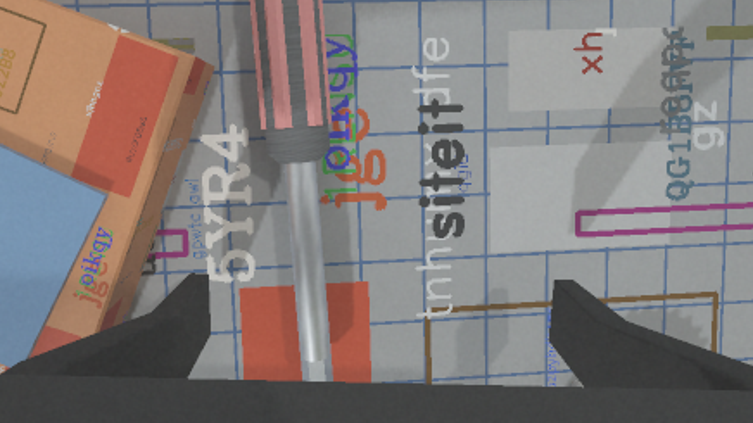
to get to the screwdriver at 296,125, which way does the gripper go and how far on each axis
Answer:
Left: 2.3 centimeters, up: 5.2 centimeters, back: 0.0 centimeters
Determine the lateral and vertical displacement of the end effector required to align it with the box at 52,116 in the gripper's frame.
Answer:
Left: 8.1 centimeters, up: 5.6 centimeters
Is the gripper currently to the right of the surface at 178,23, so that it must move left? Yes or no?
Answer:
Yes
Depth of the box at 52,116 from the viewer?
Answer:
Approximately 11.5 centimeters
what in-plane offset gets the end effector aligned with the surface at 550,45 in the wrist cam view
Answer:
Right: 5.4 centimeters, up: 7.5 centimeters
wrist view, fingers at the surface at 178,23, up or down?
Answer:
Up
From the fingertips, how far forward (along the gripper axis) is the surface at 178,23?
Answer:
Approximately 1.8 centimeters
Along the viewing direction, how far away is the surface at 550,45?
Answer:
Approximately 14.8 centimeters
